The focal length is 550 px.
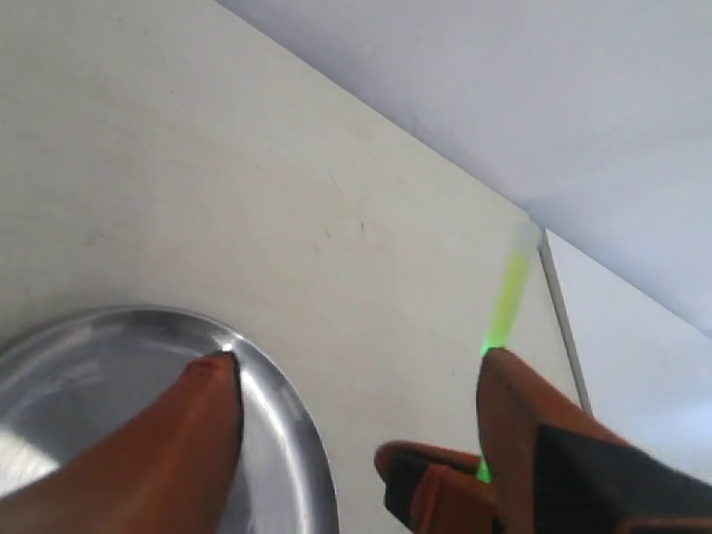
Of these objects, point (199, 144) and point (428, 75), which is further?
point (428, 75)

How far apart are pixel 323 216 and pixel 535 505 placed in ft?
1.55

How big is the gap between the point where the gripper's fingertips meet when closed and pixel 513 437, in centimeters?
3.5

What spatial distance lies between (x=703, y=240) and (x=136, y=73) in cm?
113.7

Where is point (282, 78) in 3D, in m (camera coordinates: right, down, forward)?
(-0.077, -0.177, 0.593)

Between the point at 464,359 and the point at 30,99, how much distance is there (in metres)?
0.51

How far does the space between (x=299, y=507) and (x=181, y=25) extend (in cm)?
41.8

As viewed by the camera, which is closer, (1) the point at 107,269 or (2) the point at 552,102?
(1) the point at 107,269

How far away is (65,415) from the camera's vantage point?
30.4 cm

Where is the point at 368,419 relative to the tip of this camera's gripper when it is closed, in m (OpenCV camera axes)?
(0.012, 0.126, 0.366)

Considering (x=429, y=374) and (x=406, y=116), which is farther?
(x=406, y=116)

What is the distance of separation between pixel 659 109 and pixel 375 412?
621 mm

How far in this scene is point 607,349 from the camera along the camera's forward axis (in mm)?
1009

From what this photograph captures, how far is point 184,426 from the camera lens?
84 millimetres

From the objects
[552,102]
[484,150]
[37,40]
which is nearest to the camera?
[37,40]

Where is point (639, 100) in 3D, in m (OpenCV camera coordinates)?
(0.402, -0.200, 0.780)

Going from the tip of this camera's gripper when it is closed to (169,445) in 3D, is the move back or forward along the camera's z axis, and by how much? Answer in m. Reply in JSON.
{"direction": "back", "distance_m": 0.041}

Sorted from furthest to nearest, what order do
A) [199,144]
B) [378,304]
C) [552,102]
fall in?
[552,102], [378,304], [199,144]

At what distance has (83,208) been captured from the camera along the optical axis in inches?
14.18

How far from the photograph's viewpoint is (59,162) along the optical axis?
14.14 inches

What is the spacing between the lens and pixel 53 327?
0.31 m

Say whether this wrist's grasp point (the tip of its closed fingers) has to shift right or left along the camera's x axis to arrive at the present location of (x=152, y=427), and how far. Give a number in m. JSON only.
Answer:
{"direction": "left", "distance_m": 0.032}

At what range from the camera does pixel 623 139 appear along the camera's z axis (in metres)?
0.85

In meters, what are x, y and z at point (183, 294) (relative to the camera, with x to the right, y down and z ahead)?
(-0.122, 0.037, 0.392)

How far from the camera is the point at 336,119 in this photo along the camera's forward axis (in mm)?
647

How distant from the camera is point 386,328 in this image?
0.56 m

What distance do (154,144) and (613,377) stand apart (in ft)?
2.87
